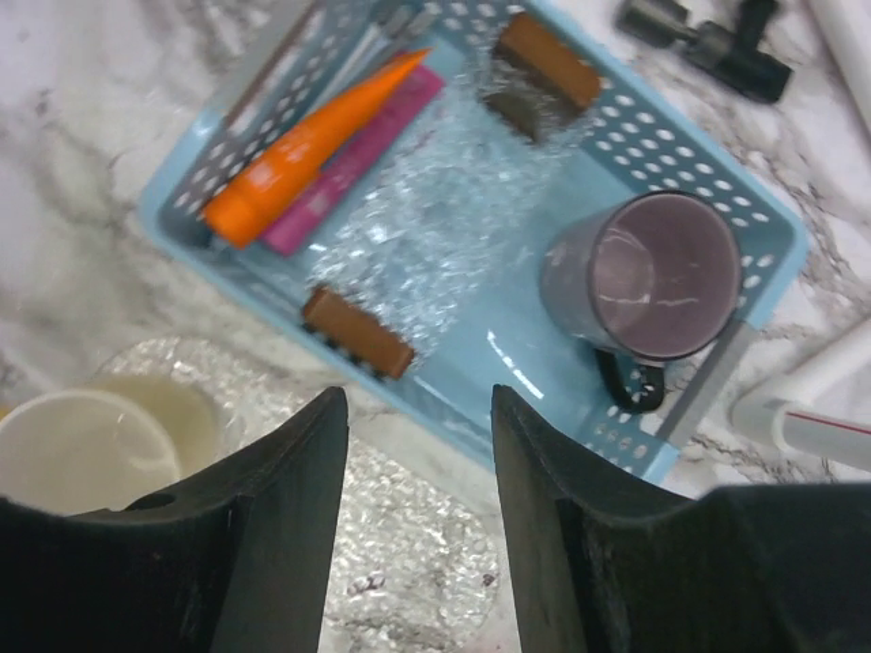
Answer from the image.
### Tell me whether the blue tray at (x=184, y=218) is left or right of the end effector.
Left.

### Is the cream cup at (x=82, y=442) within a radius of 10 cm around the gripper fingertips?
No.

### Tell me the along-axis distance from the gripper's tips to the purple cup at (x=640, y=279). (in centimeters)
17.5 cm.

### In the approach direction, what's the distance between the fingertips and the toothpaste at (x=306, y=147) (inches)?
6.7 in.

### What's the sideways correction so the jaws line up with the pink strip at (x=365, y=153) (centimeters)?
Left 3.7 cm.

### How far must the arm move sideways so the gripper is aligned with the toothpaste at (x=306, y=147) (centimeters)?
Left 6.3 cm.

